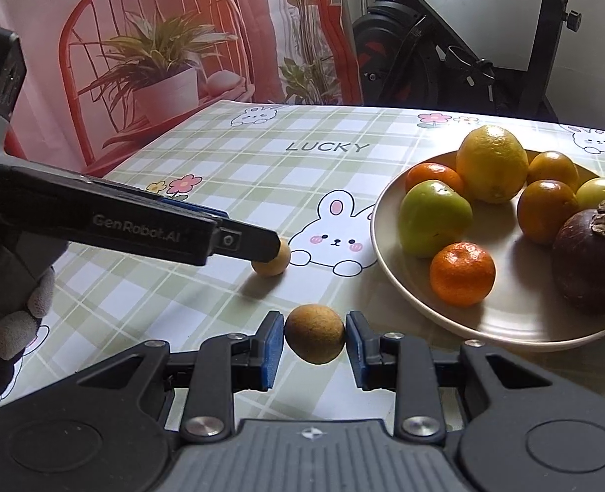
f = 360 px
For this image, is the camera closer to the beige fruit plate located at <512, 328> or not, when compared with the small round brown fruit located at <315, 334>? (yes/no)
no
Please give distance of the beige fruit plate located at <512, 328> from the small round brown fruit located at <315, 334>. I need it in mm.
It comes to 116 millimetres.
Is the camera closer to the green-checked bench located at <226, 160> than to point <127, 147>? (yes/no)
yes
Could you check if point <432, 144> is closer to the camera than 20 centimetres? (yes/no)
no
